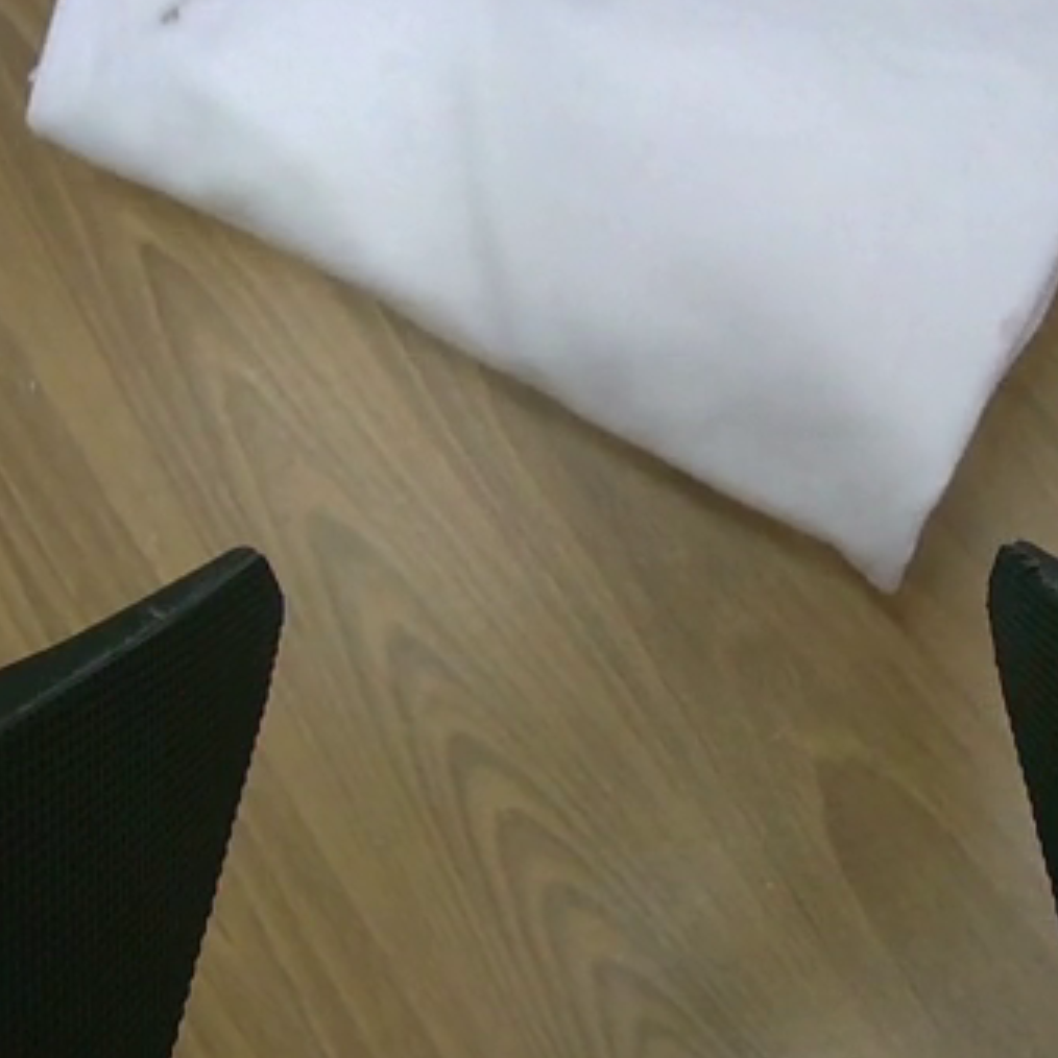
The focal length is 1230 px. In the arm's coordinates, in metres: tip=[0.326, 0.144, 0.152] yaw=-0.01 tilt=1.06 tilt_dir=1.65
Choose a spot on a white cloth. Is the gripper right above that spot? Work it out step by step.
White cloth: pixel (712, 54)
Where the gripper would land: (752, 607)
Offset right in the image ≈ -0.002 m
Offset up in the image ≈ 0.120 m
Image right, in the arm's axes = (cos(yaw), sin(yaw)) = (cos(-0.01), sin(-0.01)) = (1.000, -0.010)
Image up, in the arm's axes = (-sin(yaw), cos(yaw)) = (0.010, 1.000)
Move = offset right × image right + offset up × image up = -0.002 × (1.000, -0.010) + 0.120 × (0.010, 1.000) = (-0.001, 0.120) m
Goal = tip + move = (0.326, 0.144) + (-0.001, 0.120) = (0.325, 0.264) m
Length of the move = √((-0.001)² + 0.120²) = 0.120 m
Lined up (within 0.02 m)? 0.120 ≥ 0.02, so no
